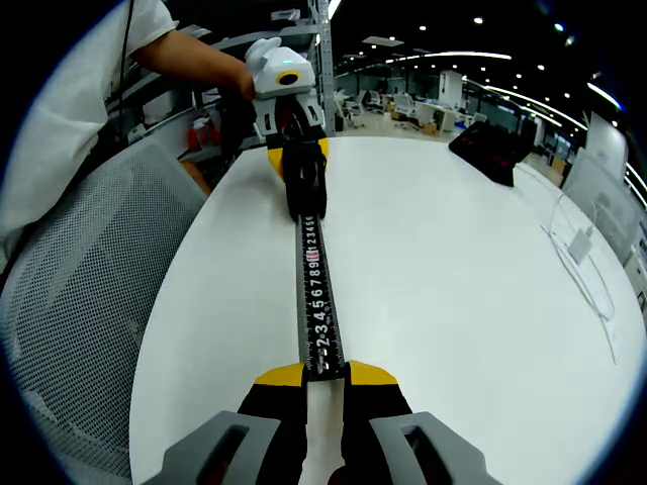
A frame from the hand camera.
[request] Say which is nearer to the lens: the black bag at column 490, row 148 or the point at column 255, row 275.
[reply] The point at column 255, row 275.
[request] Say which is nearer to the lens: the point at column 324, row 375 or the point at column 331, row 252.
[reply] The point at column 324, row 375.
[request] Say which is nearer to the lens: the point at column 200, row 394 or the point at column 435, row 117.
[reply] The point at column 200, row 394.
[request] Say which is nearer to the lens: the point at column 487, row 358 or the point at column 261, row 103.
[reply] The point at column 487, row 358.
